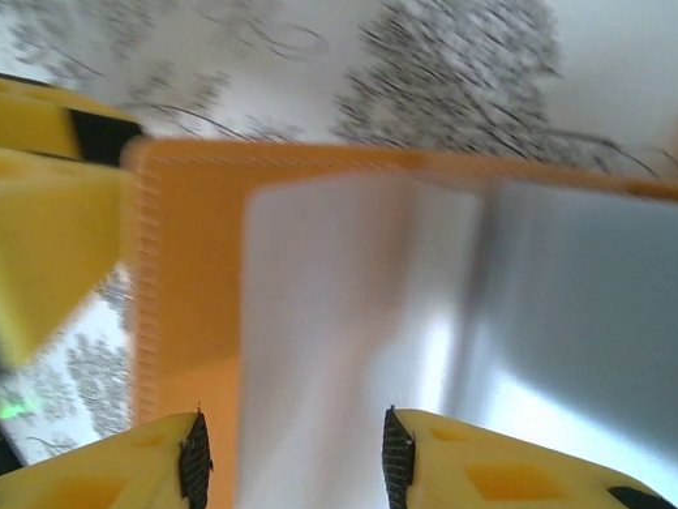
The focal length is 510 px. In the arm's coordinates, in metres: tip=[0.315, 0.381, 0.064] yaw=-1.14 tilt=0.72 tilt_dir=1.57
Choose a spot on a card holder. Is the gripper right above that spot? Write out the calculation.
Card holder: pixel (183, 319)
Going straight down, the gripper lands at: (369, 383)
Error right in the picture ~ -0.027 m
Error up in the picture ~ 0.019 m
Picture right, in the arm's axes = (cos(yaw), sin(yaw)) = (cos(-1.14), sin(-1.14)) = (0.418, -0.909)
Picture up, in the arm's axes = (-sin(yaw), cos(yaw)) = (0.909, 0.418)
Move = error right * picture right + error up * picture up = -0.027 * (0.418, -0.909) + 0.019 * (0.909, 0.418) = (0.006, 0.032) m
New position = tip + move = (0.315, 0.381) + (0.006, 0.032) = (0.321, 0.413) m
Length of the move = sqrt(0.006**2 + 0.032**2) = 0.033 m
Lined up (within 0.02 m)? 0.033 >= 0.02, so no
